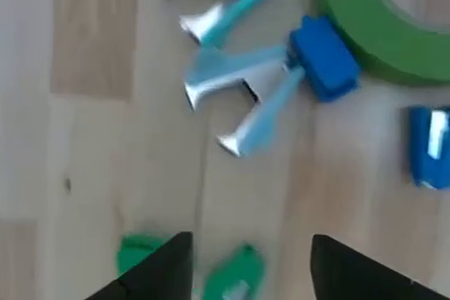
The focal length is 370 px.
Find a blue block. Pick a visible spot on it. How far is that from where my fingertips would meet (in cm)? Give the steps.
Where the fingertips would meet: pixel (255, 248), depth ≈ 10.9 cm
Blue block: pixel (328, 62), depth ≈ 16.3 cm
Forward = object depth - fingertip depth = 16.3 - 10.9 = 5.4 cm
Right of the fingertips ≈ 3.7 cm
Down from the fingertips ≈ -7.3 cm
Distance = sqrt(forward^2 + right^2 + down^2) = sqrt(5.4^2 + 3.7^2 + (-7.3)^2) = 9.8 cm
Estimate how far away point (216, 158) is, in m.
0.198
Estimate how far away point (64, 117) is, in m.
0.204
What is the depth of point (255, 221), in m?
0.201
